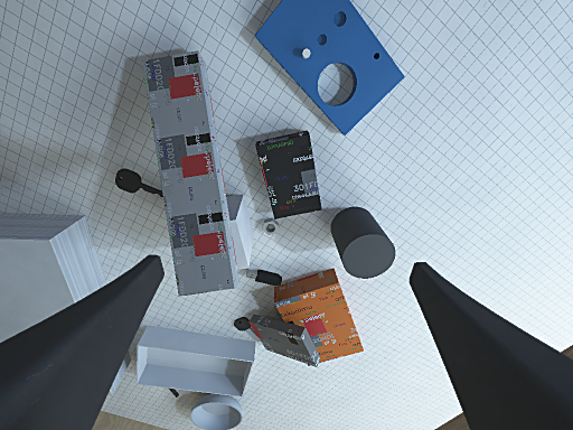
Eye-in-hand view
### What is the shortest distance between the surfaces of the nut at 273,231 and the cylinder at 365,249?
6.0 cm

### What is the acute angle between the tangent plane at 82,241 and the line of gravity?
0 deg

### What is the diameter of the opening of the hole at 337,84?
3.4 cm

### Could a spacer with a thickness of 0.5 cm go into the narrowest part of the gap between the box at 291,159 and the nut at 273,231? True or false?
true

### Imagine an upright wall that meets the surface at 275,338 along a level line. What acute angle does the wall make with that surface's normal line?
33 deg

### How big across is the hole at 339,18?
1.0 cm

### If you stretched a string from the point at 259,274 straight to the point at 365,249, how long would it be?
13.4 cm

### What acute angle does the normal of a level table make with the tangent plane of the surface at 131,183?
90 deg

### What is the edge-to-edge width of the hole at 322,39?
0.8 cm

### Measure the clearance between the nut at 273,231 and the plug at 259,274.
5.4 cm

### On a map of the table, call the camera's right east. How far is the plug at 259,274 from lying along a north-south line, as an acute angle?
68 deg

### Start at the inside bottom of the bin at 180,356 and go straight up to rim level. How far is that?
2.9 cm

